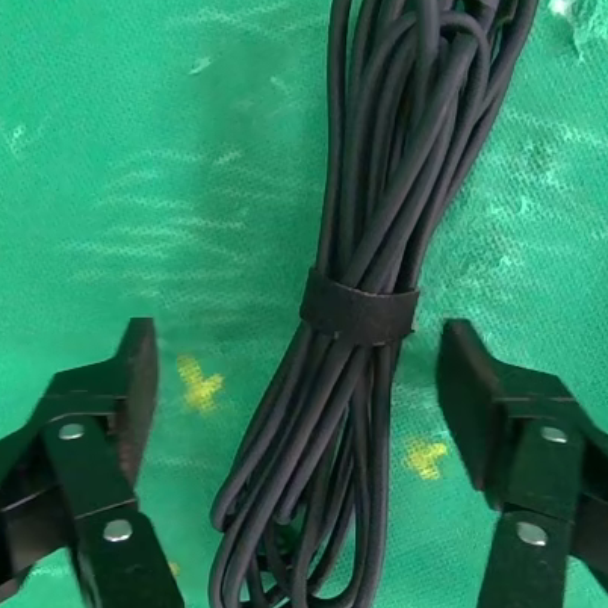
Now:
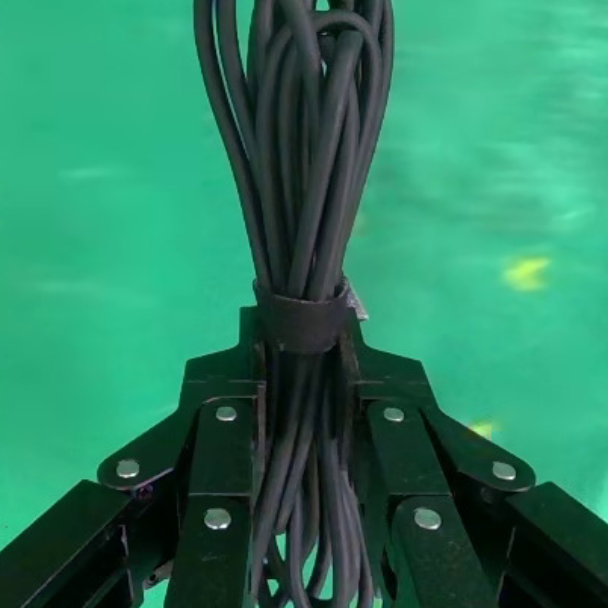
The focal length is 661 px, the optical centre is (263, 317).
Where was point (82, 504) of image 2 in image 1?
on the gripper
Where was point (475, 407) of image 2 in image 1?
out of view
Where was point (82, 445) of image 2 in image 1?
out of view
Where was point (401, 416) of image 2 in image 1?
on the gripper
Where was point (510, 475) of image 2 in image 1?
on the gripper
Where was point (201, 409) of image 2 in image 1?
on the gripper
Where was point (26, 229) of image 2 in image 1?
out of view
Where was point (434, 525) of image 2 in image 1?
on the gripper
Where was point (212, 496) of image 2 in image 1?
on the gripper
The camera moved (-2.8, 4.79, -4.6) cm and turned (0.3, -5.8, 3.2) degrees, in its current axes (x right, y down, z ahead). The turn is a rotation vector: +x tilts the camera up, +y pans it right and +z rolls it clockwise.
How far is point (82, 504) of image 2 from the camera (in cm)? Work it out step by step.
Same point in image 1: it moves with the camera, so can't triangulate
Estimated depth ≈ 9.9 cm
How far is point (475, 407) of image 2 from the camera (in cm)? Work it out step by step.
Same point in image 1: out of view, so can't triangulate
Estimated depth ≈ 23.2 cm
